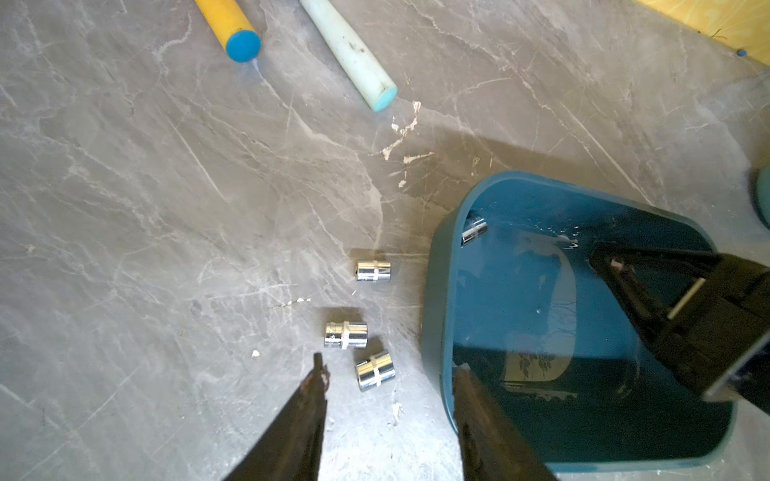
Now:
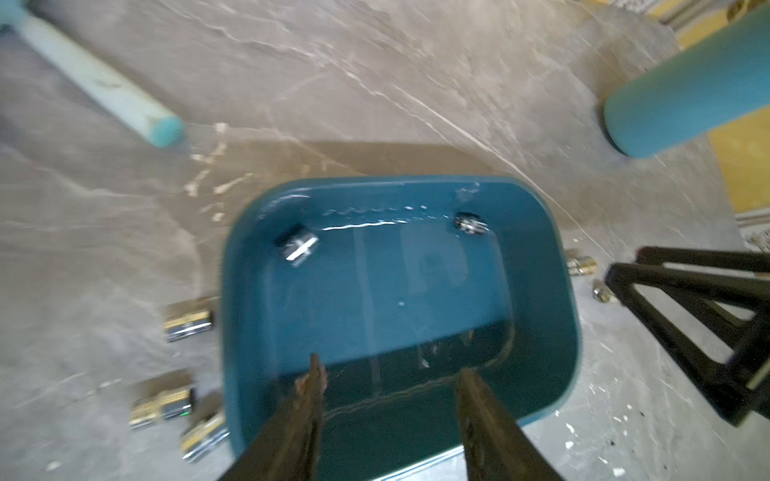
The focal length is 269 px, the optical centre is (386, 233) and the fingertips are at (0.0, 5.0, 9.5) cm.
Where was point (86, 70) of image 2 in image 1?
[341, 31]
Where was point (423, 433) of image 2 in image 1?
[554, 439]
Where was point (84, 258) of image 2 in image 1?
[302, 189]
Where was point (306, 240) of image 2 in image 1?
[478, 225]
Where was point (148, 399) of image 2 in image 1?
[336, 323]
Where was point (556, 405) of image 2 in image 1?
[695, 463]
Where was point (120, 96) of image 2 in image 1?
[363, 59]
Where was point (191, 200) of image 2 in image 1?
[384, 163]
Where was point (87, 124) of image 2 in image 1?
[322, 77]
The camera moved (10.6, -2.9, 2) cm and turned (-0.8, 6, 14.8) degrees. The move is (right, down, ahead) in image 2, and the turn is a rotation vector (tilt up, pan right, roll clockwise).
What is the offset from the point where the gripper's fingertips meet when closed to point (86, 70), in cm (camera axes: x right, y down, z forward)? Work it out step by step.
Same point in image 1: (341, 31)
Lens distortion: small
Without the rotation = (341, 31) rotated by (0.8, -6, -14.8) degrees = (258, 41)
Shift in x = 258 - 86 = 172 px
Pixels from centre = 258 - 386 = -128 px
Depth = (focal length · move right - pixels from centre · move ahead) / shift = (269 · 10.6 - (-128) · 2) / 172 = (2851.4 - (-256)) / 172 = 3107.4 / 172 = 18.1 cm
Right of the camera ≈ -20.3 cm
Down from the camera ≈ -10.3 cm
Offset = (right, down, depth) - fingertips = (-20.3, -10.3, 18.1) - (0.0, 5.0, 9.5) = (-20.3, -15.3, 8.6) cm
Would the fingertips close on that exact spot? no
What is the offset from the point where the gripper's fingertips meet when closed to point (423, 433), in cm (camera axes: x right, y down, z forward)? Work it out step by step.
Same point in image 1: (554, 439)
Lens distortion: small
Without the rotation = (554, 439) rotated by (0.8, -6, -14.8) degrees = (558, 378)
Shift in x = 558 - 423 = 135 px
Pixels from centre = 558 - 386 = 172 px
Depth = (focal length · move right - pixels from centre · move ahead) / shift = (269 · 10.6 - 172 · 2) / 135 = (2851.4 - 344) / 135 = 2507.4 / 135 = 18.6 cm
Right of the camera ≈ 2.6 cm
Down from the camera ≈ 13.0 cm
Offset = (right, down, depth) - fingertips = (2.6, 13.0, 18.6) - (0.0, 5.0, 9.5) = (2.6, 8.0, 9.1) cm
Would the fingertips close on that exact spot? no
